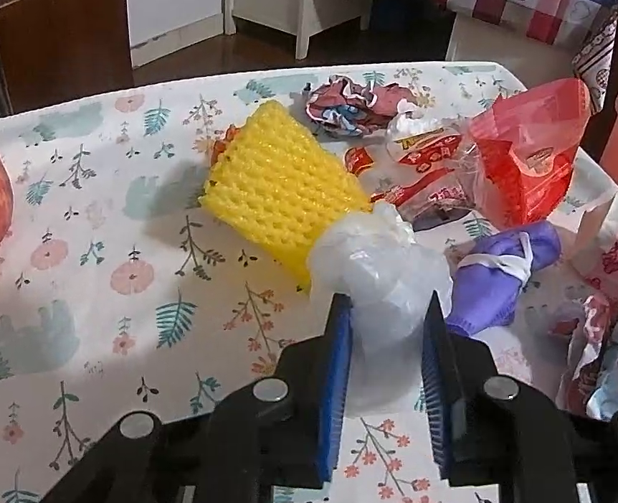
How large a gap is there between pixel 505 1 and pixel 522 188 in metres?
0.93

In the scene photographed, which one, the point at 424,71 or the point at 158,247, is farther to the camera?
the point at 424,71

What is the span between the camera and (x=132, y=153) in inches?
10.78

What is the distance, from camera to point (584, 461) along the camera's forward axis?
0.06 metres

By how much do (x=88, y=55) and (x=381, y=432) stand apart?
1.689 feet

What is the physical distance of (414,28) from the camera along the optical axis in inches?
64.28

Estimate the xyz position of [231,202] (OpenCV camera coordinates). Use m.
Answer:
(-0.031, -0.019, 0.176)

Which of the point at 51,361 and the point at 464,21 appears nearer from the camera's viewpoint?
the point at 51,361

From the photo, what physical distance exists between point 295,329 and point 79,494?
0.487ft

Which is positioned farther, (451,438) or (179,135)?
(179,135)

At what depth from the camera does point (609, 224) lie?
203 millimetres

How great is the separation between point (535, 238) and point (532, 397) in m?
0.16

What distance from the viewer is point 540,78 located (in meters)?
0.99

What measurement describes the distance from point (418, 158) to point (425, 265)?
0.12 m

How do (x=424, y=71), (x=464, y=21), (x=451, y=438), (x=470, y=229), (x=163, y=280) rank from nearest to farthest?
1. (x=451, y=438)
2. (x=163, y=280)
3. (x=470, y=229)
4. (x=424, y=71)
5. (x=464, y=21)

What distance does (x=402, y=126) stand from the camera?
10.24 inches

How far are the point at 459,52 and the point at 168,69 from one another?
946 mm

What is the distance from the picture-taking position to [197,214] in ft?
0.79

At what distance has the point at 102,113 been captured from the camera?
0.928 feet

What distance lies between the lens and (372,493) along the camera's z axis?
0.494ft

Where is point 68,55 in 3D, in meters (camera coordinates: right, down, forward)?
(-0.297, -0.215, 0.432)

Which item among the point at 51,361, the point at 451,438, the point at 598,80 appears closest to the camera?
the point at 451,438

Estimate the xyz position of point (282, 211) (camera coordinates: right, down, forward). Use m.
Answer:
(-0.011, -0.017, 0.187)
